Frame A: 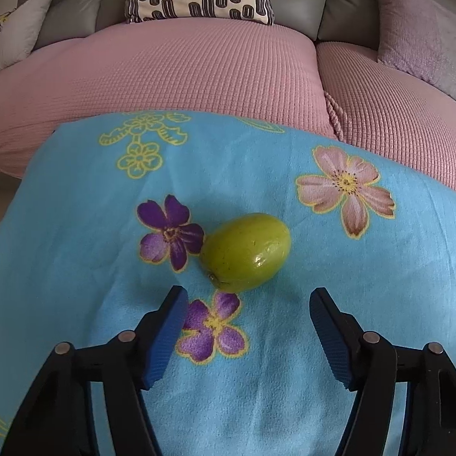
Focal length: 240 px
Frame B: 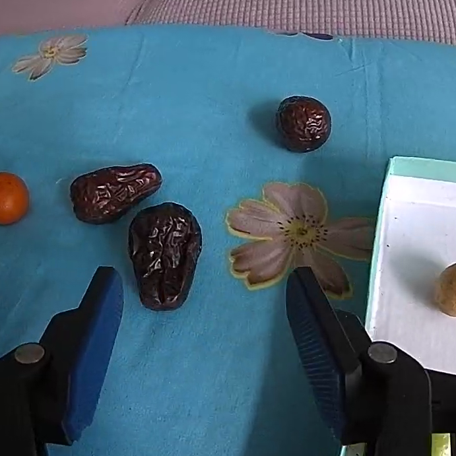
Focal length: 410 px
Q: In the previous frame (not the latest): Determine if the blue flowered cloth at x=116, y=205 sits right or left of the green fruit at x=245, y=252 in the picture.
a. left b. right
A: a. left
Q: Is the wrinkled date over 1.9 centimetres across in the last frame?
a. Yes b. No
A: a. Yes
